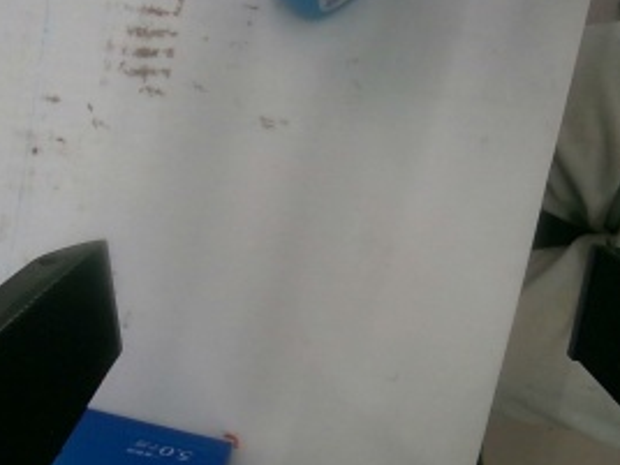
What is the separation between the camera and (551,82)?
0.941 feet

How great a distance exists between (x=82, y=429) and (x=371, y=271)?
185 millimetres

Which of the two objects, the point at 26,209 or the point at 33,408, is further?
the point at 26,209

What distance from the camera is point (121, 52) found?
0.286 meters

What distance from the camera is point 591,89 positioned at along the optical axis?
413 millimetres

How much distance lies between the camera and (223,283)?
291 millimetres

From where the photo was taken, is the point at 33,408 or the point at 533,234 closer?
the point at 33,408

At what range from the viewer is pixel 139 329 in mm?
292

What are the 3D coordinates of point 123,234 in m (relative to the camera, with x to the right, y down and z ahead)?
(-0.109, 0.001, 0.290)

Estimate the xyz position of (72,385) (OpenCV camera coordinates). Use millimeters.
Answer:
(-39, 25, 81)

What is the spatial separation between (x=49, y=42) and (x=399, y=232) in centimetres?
22.9

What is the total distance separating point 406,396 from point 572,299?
0.219 meters

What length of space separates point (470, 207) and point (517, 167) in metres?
0.034

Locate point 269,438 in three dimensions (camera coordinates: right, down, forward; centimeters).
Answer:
(-2.4, 12.3, 29.4)

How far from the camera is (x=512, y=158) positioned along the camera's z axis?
0.288 m

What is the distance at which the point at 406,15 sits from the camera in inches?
11.24

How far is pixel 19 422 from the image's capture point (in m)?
0.067

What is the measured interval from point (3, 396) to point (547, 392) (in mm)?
438

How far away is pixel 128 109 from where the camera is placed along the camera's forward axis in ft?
0.943

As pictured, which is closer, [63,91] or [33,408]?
[33,408]

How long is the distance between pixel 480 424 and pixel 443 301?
0.250 ft
